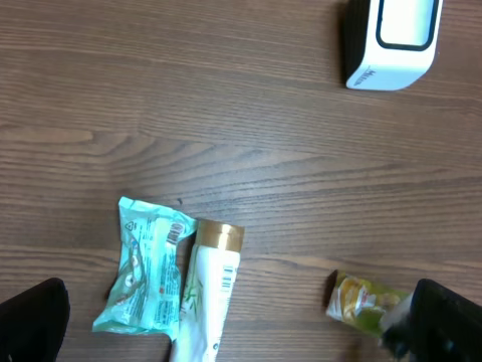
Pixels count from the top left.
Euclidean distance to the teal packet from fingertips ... 27 mm
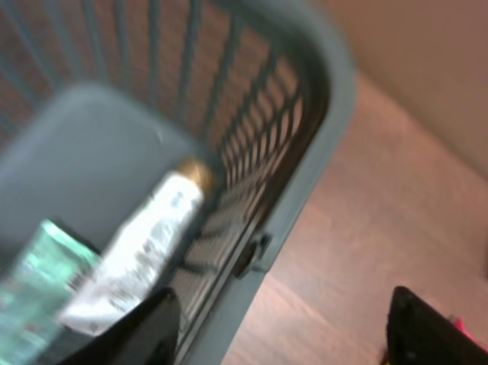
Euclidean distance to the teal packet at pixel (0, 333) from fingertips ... 354 mm
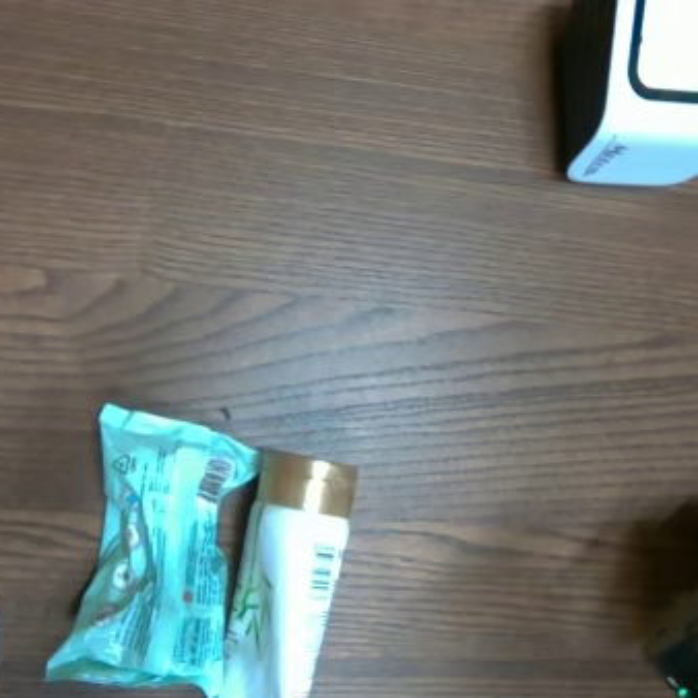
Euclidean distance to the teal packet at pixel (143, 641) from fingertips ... 243 mm
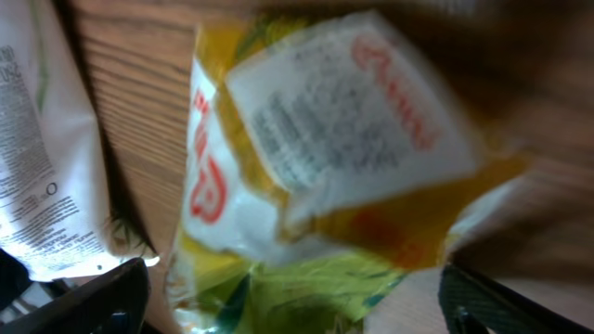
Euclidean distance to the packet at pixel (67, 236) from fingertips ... 127 mm
